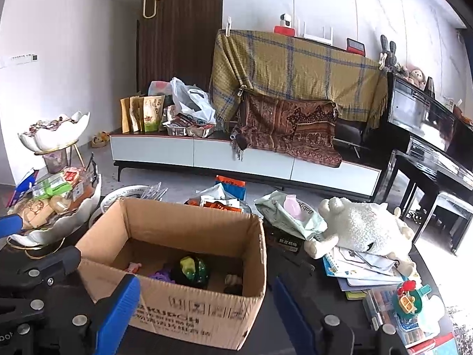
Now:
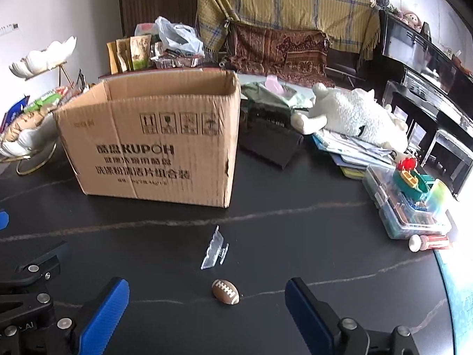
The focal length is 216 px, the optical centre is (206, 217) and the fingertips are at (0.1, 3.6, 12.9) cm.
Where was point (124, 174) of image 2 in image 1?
[146, 320]
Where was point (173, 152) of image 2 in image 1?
[198, 322]
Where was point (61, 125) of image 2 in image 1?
[81, 270]
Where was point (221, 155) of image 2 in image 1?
[242, 329]
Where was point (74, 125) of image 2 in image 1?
[96, 277]
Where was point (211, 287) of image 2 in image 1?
out of view
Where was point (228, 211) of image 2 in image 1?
[239, 353]
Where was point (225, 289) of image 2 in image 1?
out of view
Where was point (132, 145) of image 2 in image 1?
[158, 310]
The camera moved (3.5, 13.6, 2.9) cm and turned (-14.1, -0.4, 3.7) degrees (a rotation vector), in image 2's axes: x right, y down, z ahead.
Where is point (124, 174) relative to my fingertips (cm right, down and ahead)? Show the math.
Match in image 1: (146, 320)
Lens distortion: too large to triangulate
Depth ≈ 26.7 cm
Right of the camera ≈ -10.9 cm
Down from the camera ≈ -5.6 cm
From the fingertips = (right, down, depth) - fingertips = (-10.9, -5.6, 26.7) - (0.1, 3.6, 12.9) = (-11.0, -9.2, 13.8) cm
Is that point where the fingertips would close? no
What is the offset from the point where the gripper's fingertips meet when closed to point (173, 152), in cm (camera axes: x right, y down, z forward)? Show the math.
Match in image 1: (198, 322)
Lens distortion: too large to triangulate
Depth ≈ 22.9 cm
Right of the camera ≈ -3.7 cm
Down from the camera ≈ -7.2 cm
From the fingertips = (right, down, depth) - fingertips = (-3.7, -7.2, 22.9) - (0.1, 3.6, 12.9) = (-3.8, -10.8, 10.0) cm
Is that point where the fingertips would close? no
